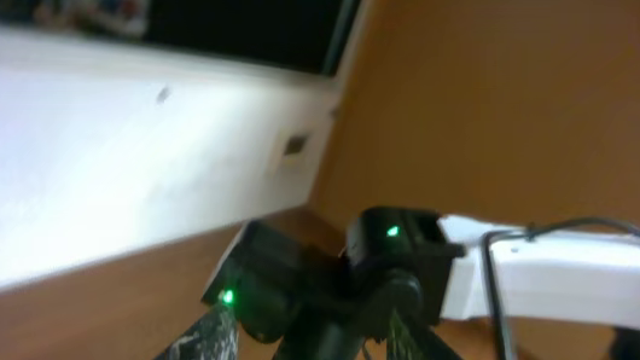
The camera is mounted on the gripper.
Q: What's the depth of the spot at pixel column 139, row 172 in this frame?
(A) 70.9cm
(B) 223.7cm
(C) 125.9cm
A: A
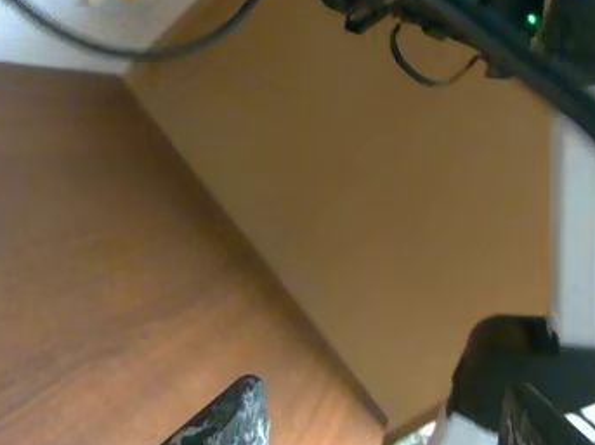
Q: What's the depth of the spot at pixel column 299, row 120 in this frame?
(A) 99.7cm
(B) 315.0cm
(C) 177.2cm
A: A
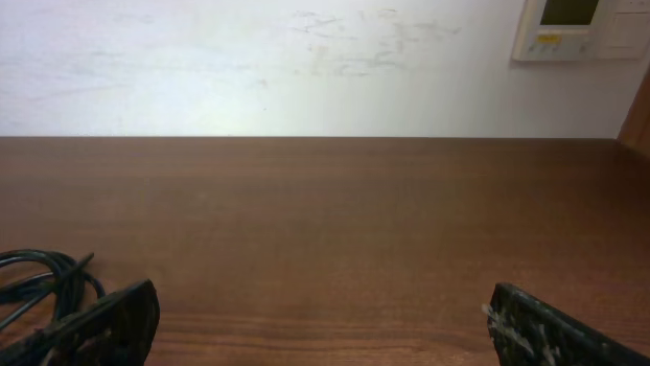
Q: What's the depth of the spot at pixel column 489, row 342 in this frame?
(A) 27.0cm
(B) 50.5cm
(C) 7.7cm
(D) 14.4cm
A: A
